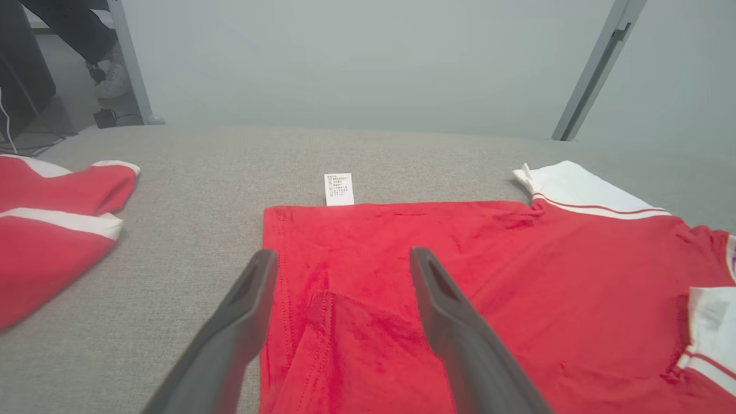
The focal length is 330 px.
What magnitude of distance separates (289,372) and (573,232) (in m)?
0.283

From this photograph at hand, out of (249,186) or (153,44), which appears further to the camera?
(153,44)

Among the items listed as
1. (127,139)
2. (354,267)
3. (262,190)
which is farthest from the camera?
(127,139)

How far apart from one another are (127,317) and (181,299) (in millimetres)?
36

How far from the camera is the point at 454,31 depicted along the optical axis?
696mm

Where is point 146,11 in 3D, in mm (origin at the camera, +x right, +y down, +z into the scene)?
(-423, -377, 625)

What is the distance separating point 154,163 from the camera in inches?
13.99

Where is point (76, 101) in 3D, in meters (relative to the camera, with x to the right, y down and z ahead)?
(-1.288, -0.473, 1.393)

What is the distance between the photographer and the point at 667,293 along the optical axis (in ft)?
0.883

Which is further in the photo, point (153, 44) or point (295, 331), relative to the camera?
point (153, 44)

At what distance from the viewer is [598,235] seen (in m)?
0.318

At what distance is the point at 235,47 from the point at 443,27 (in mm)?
419

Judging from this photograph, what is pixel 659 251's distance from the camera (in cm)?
30.7

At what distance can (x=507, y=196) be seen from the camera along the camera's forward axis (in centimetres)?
36.1

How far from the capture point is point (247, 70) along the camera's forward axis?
2.318ft

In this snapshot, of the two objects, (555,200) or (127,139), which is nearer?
(555,200)

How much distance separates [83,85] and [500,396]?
2.123 meters

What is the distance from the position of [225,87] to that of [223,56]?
0.064m

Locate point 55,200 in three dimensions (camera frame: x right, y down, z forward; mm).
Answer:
(-249, -6, 245)

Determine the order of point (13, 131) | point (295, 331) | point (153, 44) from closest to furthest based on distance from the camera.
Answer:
point (295, 331), point (153, 44), point (13, 131)

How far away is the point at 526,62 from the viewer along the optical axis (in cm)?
74.3

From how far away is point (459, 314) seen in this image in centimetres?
7.7

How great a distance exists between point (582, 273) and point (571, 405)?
0.116m
